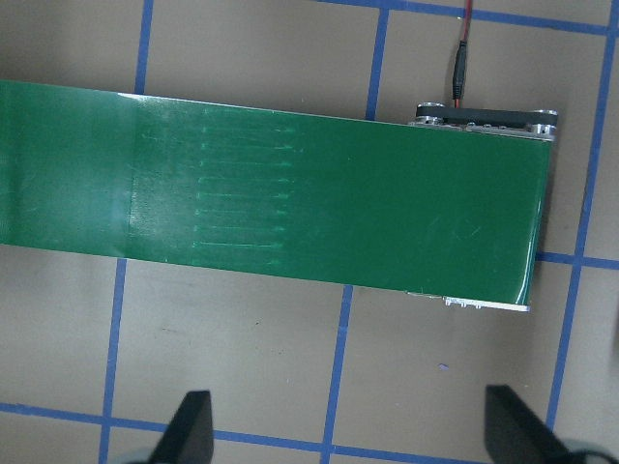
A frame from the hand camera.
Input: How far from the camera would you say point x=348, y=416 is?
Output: Its depth is about 0.482 metres.
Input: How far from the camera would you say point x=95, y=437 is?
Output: Its depth is about 0.487 metres.
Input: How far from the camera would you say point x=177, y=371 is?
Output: Its depth is about 0.480 metres.
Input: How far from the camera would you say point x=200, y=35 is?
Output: Its depth is about 0.454 metres.
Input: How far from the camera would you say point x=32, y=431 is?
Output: Its depth is about 0.487 metres.
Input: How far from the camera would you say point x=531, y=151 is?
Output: Its depth is about 0.394 metres.
